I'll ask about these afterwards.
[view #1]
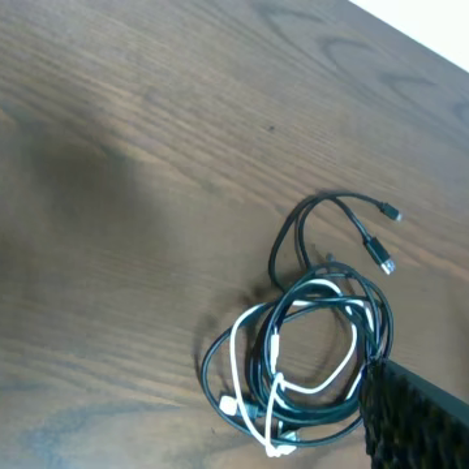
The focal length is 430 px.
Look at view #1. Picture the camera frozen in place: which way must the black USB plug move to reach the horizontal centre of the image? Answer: left
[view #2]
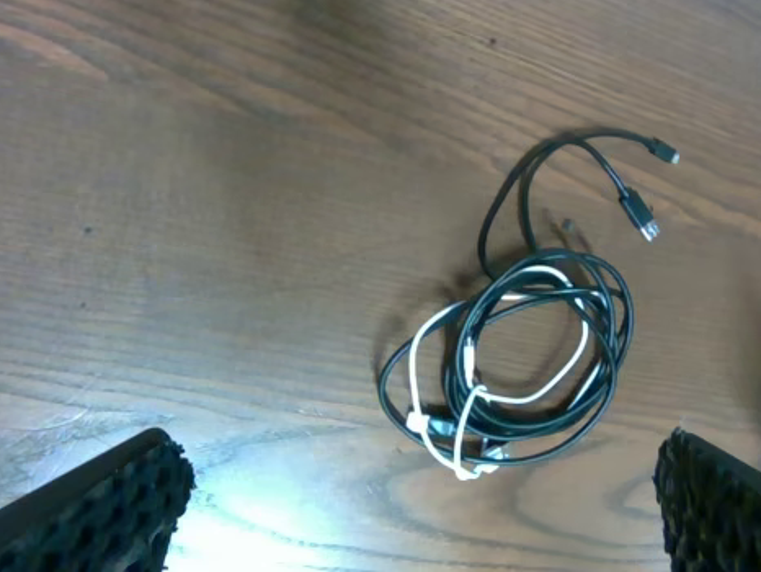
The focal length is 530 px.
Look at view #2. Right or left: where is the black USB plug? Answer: right
